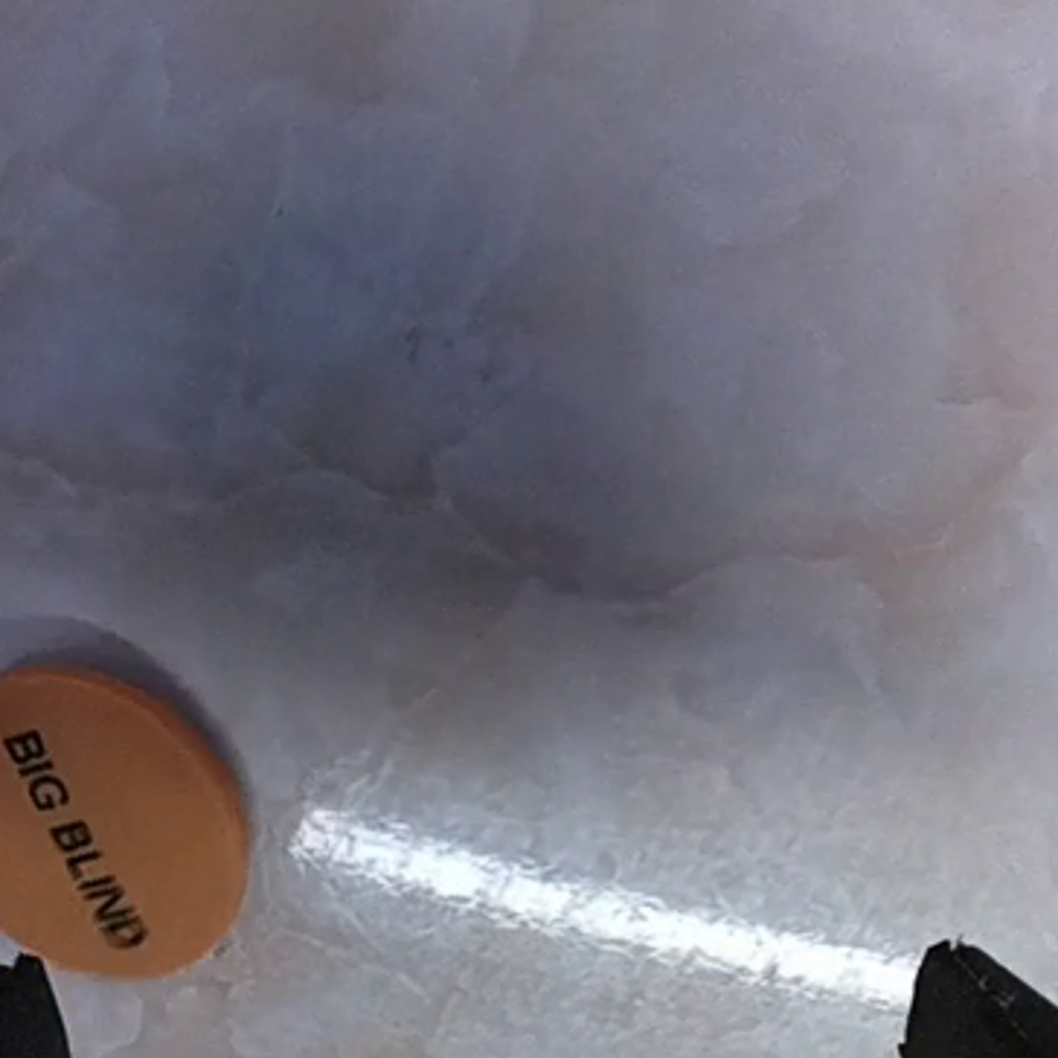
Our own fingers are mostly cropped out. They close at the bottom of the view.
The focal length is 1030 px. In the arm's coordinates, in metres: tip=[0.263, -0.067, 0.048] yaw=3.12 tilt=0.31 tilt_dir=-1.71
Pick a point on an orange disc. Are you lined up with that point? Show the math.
Orange disc: at (88, 815)
Going straight down, the gripper lands at: (466, 842)
Offset right in the picture: about -0.052 m
Offset up in the picture: about 0.006 m
Picture right, in the arm's axes = (cos(yaw), sin(yaw)) = (cos(3.12), sin(3.12)) = (-1.000, 0.022)
Picture up, in the arm's axes = (-sin(yaw), cos(yaw)) = (-0.022, -1.000)
Move = offset right * picture right + offset up * picture up = -0.052 * (-1.000, 0.022) + 0.006 * (-0.022, -1.000) = (0.052, -0.007) m
Goal = tip + move = (0.263, -0.067) + (0.052, -0.007) = (0.315, -0.074) m
Distance to move = sqrt(0.052^2 + (-0.007)^2) = 0.052 m
Lined up (within 0.02 m)? 0.052 >= 0.02, so no
